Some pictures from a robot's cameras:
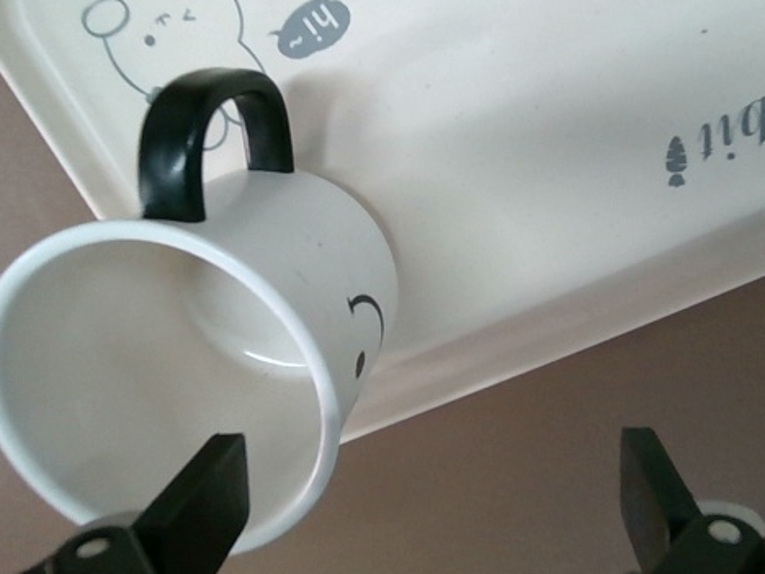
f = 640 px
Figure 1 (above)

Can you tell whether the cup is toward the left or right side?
left
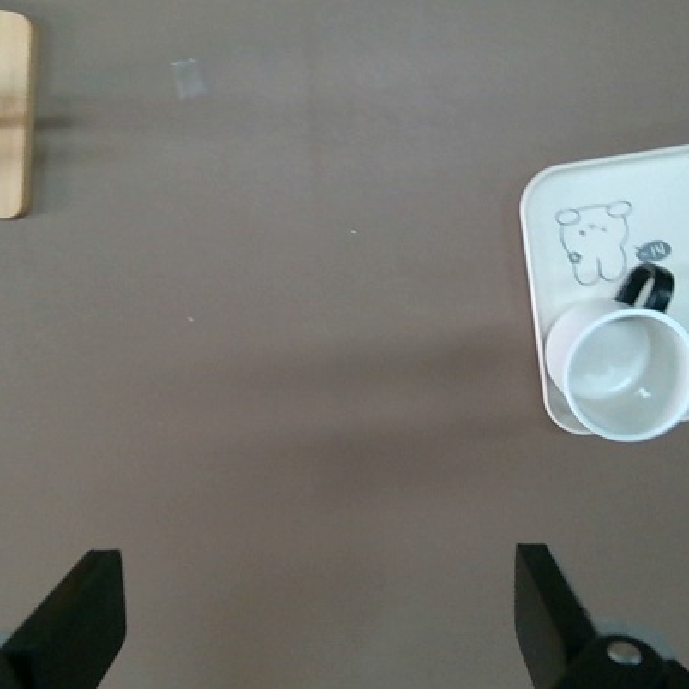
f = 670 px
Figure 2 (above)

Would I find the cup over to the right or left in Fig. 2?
right
